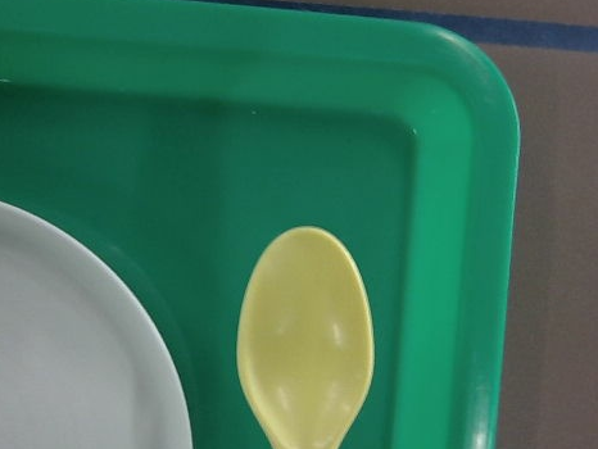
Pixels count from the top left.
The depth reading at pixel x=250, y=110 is 9 inches.
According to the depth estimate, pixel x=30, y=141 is 8 inches from the camera.
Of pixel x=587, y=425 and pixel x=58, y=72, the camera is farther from pixel x=587, y=425.
